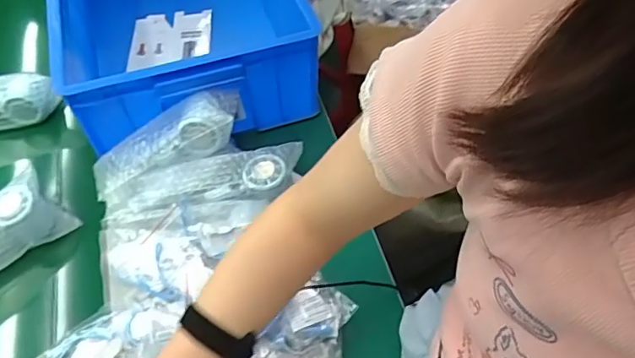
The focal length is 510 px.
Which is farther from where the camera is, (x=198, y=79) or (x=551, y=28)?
(x=198, y=79)

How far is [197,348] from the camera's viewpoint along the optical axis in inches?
15.46

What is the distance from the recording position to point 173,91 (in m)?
0.653

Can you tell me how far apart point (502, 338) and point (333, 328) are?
0.339 meters

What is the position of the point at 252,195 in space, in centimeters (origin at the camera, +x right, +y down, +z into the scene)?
(-8.3, 2.1, 64.8)

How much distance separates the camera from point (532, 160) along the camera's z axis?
0.640ft

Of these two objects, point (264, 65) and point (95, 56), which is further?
point (95, 56)

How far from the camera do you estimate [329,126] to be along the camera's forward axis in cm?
80.7

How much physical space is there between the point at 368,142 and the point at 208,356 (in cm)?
21.6

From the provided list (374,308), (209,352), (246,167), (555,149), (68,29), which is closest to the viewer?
(555,149)

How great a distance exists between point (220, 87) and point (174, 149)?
0.102 metres

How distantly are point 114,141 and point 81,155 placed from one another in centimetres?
24.1

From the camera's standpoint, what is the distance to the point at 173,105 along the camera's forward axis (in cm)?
66.1

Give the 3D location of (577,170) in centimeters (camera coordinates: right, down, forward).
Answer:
(9.6, -0.3, 18.9)

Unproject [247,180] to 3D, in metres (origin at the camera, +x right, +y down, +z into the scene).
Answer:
(-0.089, 0.002, 0.654)

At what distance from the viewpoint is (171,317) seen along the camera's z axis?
550mm

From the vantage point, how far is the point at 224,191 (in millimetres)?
643

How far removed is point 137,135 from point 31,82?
23.1cm

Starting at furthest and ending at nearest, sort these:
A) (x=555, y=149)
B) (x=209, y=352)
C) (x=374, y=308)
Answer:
1. (x=374, y=308)
2. (x=209, y=352)
3. (x=555, y=149)

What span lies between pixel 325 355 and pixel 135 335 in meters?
0.221

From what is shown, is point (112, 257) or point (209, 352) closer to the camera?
point (209, 352)

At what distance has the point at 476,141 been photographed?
20.7cm

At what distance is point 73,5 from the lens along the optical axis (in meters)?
0.901
